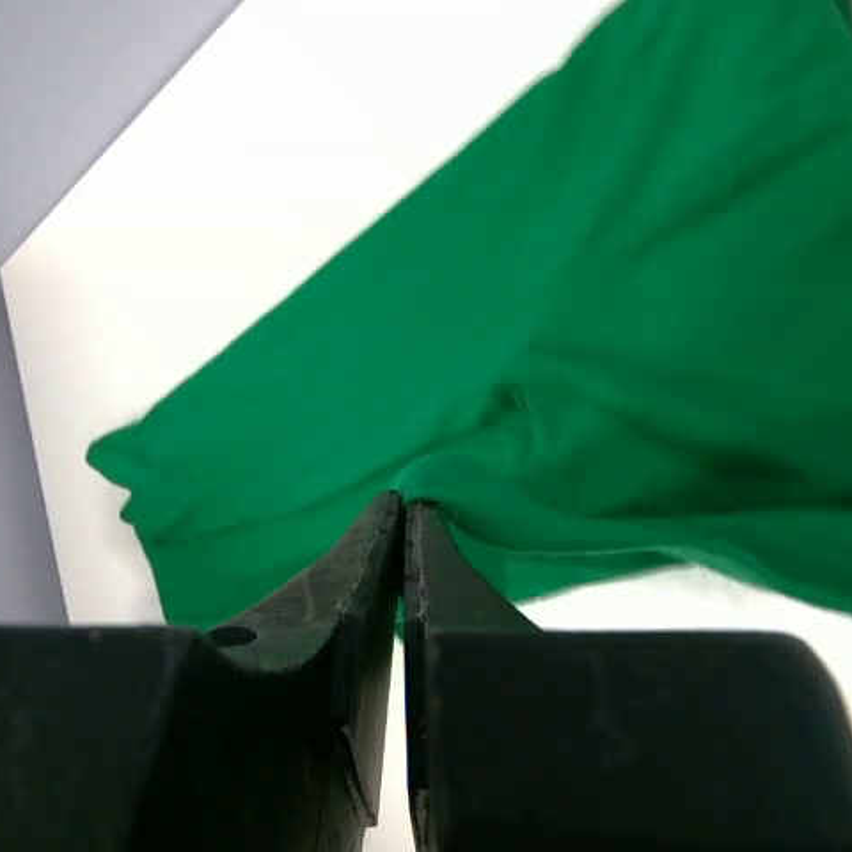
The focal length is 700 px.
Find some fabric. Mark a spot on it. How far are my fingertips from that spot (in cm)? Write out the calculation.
Where the fingertips would meet: pixel (404, 509), depth ≈ 14.9 cm
Fabric: pixel (627, 354), depth ≈ 30.6 cm
Ahead = object depth - fingertip depth = 30.6 - 14.9 = 15.7 cm
Right of the fingertips ≈ 9.2 cm
Down from the fingertips ≈ -4.8 cm
Straight-line distance = √(ahead² + right² + down²) = √(15.7² + 9.2² + (-4.8)²) = 18.8 cm
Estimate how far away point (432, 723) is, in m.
0.03
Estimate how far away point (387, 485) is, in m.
0.41
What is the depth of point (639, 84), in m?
0.29
